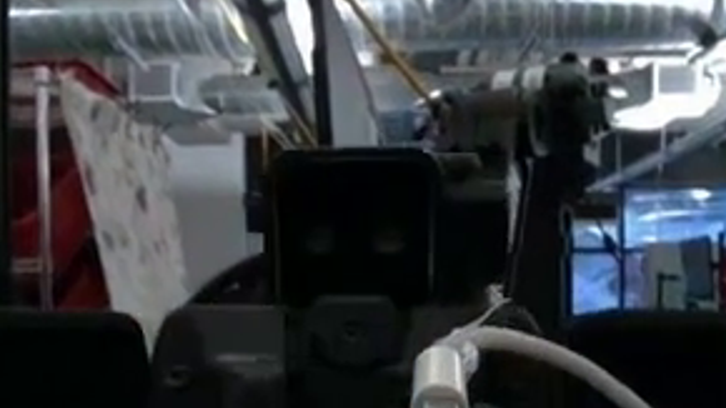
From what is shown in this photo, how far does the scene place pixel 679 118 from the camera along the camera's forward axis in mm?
5447

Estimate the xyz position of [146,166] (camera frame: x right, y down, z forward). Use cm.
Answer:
(-74.9, -12.4, 281.8)

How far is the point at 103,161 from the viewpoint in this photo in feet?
7.90

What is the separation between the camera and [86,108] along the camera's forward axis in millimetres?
2357

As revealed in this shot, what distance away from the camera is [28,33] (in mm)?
4346

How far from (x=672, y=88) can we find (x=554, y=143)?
17.382 ft

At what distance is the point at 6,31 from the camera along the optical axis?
529 millimetres

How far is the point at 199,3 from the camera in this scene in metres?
4.28

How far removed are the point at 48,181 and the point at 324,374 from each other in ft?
7.06

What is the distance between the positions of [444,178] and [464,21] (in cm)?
449.0

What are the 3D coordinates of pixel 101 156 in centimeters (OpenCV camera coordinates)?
(-76.8, -13.5, 239.0)

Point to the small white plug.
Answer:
[436, 384]

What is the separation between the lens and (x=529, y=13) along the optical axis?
4580 mm

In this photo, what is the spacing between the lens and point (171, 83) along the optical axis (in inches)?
189.84
